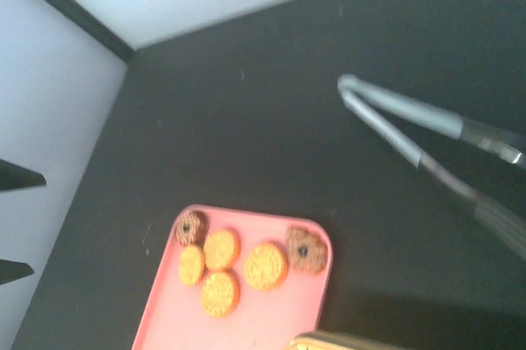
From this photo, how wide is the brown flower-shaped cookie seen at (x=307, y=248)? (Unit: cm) 3.9cm
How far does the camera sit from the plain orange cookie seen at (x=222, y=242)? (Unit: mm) 388mm
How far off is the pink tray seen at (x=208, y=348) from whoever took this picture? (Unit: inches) 14.2in
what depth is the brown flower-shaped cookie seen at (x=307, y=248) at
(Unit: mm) 326mm
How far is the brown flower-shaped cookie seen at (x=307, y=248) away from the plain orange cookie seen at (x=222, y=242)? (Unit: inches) 4.1in
